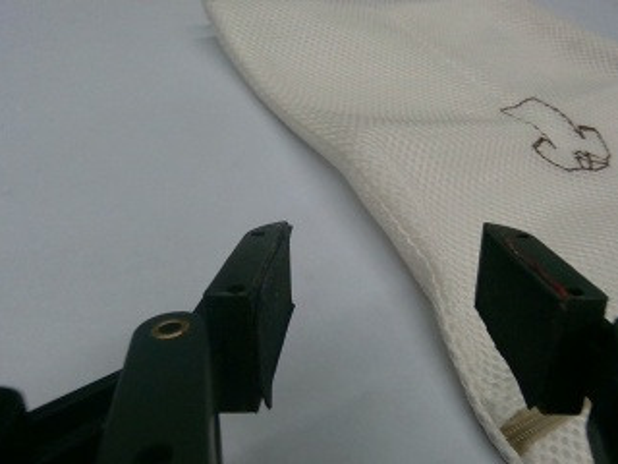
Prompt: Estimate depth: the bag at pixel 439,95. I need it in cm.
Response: 27 centimeters

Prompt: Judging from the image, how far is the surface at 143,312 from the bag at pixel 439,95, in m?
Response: 0.22 meters

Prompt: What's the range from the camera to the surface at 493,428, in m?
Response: 0.13 meters

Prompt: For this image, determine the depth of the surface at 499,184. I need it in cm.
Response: 21 centimeters

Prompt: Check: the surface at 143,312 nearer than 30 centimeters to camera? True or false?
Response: true

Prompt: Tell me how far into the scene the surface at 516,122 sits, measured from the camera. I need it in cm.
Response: 25 centimeters

